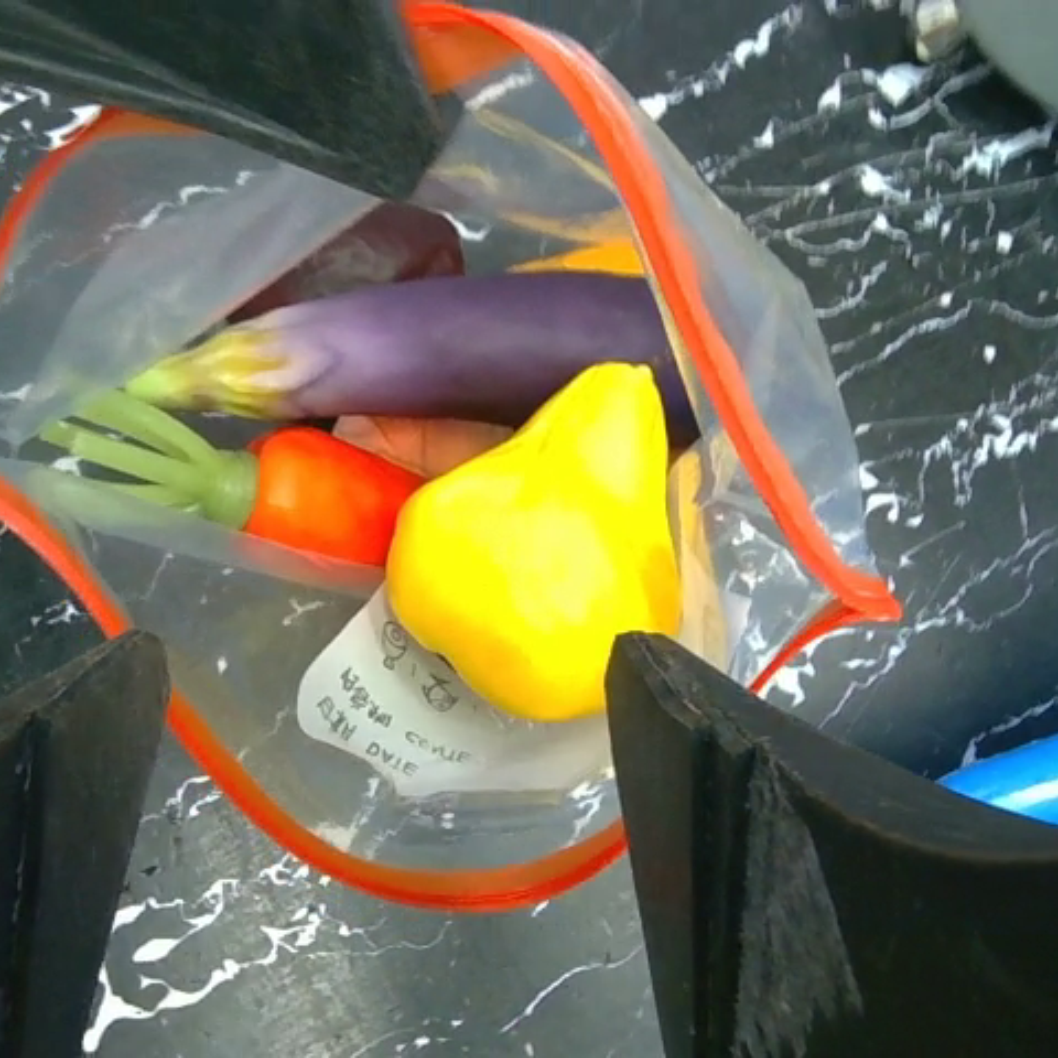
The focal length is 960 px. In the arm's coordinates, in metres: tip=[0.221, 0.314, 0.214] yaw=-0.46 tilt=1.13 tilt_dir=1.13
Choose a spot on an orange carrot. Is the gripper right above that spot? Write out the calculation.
Orange carrot: at (331, 490)
Going straight down, the gripper lands at: (410, 696)
Gap right in the image ≈ -0.022 m
Gap up in the image ≈ 0.055 m
Image right, in the arm's axes = (cos(yaw), sin(yaw)) = (cos(-0.46), sin(-0.46)) = (0.896, -0.444)
Image up, in the arm's axes = (-sin(yaw), cos(yaw)) = (0.444, 0.896)
Move = gap right · image right + gap up · image up = -0.022 · (0.896, -0.444) + 0.055 · (0.444, 0.896) = (0.005, 0.059) m
Goal = tip + move = (0.221, 0.314) + (0.005, 0.059) = (0.226, 0.373) m
Length of the move = √(0.005² + 0.059²) = 0.059 m
Lined up (within 0.02 m)? 0.059 ≥ 0.02, so no
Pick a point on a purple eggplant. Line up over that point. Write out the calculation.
Purple eggplant: at (472, 340)
Going straight down, the gripper lands at: (410, 696)
Gap right in the image ≈ 0.016 m
Gap up in the image ≈ 0.093 m
Image right, in the arm's axes = (cos(yaw), sin(yaw)) = (cos(-0.46), sin(-0.46)) = (0.896, -0.444)
Image up, in the arm's axes = (-sin(yaw), cos(yaw)) = (0.444, 0.896)
Move = gap right · image right + gap up · image up = 0.016 · (0.896, -0.444) + 0.093 · (0.444, 0.896) = (0.056, 0.076) m
Goal = tip + move = (0.221, 0.314) + (0.056, 0.076) = (0.277, 0.390) m
Length of the move = √(0.056² + 0.076²) = 0.094 m
Lined up before moving (within 0.02 m)? 0.094 ≥ 0.02, so no
